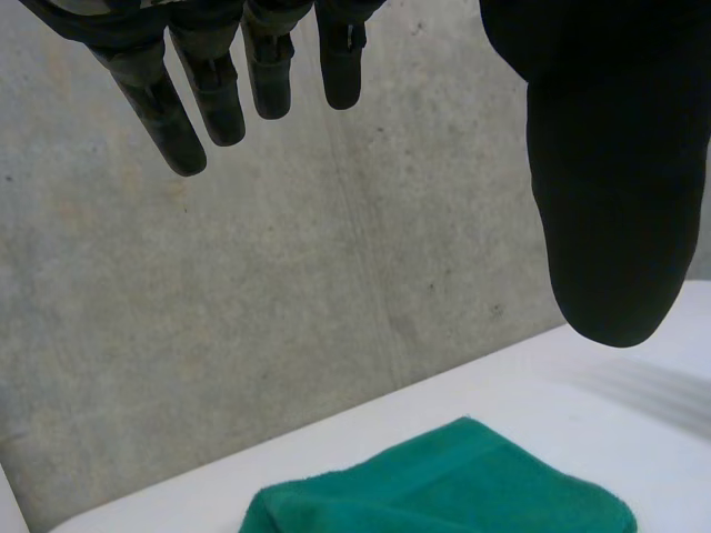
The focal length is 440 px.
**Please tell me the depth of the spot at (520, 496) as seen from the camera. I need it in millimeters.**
Approximately 415mm.

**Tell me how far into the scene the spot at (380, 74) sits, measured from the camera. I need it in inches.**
Approximately 27.3in.

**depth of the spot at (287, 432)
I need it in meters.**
Approximately 0.690m.

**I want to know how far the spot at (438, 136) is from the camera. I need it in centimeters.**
Approximately 73.0cm.

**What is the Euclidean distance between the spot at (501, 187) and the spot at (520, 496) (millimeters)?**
Approximately 520mm.

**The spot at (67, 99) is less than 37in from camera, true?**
Yes.

